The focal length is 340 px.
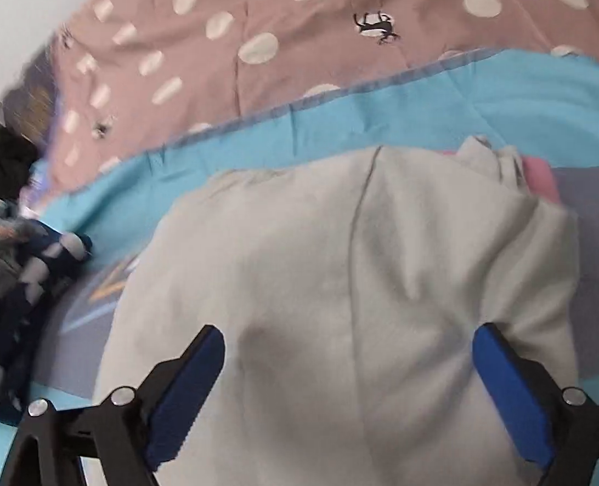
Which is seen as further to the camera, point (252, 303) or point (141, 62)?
point (141, 62)

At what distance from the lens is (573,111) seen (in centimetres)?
22.1

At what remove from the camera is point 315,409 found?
0.369ft

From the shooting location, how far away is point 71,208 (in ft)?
1.835

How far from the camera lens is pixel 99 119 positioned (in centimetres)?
75.9

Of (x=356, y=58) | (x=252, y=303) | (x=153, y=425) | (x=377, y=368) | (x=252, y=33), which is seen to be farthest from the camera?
(x=252, y=33)

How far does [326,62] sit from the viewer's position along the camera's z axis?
0.469m

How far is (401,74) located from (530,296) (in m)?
0.409

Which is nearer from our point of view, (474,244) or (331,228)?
(474,244)

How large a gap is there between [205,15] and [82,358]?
2.559 ft

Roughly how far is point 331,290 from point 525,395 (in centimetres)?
8.2

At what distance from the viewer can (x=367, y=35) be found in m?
0.462

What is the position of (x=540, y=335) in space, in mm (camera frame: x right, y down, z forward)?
(83, 33, 93)

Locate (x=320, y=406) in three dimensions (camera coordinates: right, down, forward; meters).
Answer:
(0.006, 0.059, 0.112)

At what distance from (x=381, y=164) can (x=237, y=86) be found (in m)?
0.456

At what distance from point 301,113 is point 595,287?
0.385m

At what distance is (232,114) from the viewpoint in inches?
19.73

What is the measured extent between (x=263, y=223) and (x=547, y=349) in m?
0.130

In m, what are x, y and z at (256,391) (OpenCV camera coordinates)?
(-0.018, 0.058, 0.124)

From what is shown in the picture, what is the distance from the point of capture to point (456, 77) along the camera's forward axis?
36.3 centimetres

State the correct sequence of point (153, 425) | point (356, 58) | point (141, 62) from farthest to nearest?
point (141, 62), point (356, 58), point (153, 425)

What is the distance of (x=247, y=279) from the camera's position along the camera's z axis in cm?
14.4
